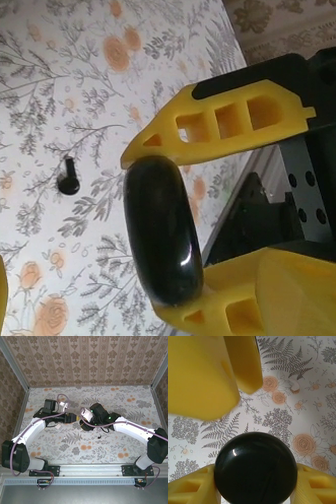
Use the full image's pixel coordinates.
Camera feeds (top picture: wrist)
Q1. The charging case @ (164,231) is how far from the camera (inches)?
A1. About 4.5 in

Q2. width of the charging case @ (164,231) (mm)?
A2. About 20 mm

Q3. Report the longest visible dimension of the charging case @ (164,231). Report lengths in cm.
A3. About 4.6 cm

